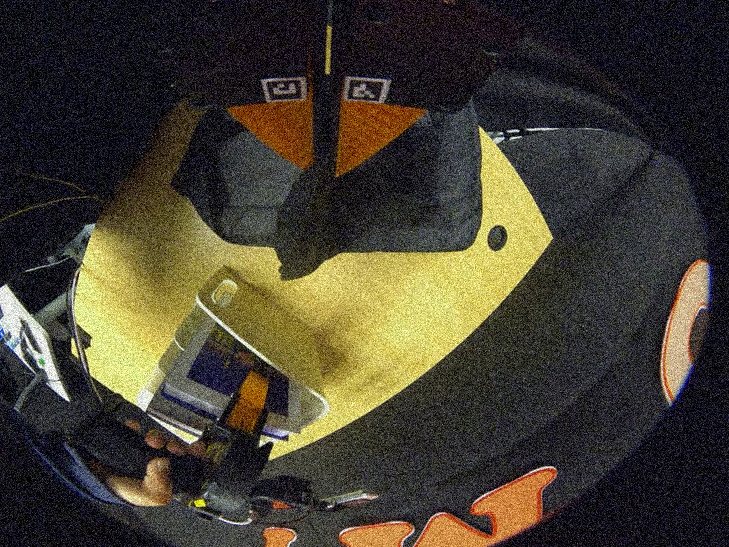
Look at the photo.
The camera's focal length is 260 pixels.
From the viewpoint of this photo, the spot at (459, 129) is two hundred eighty-two millimetres away.
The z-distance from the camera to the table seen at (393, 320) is four hundred eighty-six millimetres.
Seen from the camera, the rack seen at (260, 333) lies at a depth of three hundred nine millimetres.
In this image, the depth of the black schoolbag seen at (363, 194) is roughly three hundred twenty-nine millimetres.
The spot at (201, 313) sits three hundred sixty millimetres from the camera.
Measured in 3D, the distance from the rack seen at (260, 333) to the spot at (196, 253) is two hundred one millimetres.
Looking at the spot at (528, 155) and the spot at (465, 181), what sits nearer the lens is the spot at (465, 181).
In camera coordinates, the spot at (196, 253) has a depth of three hundred fifty-seven millimetres.
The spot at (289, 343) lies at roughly three hundred forty-seven millimetres from the camera.
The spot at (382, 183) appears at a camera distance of three hundred twenty-three millimetres.
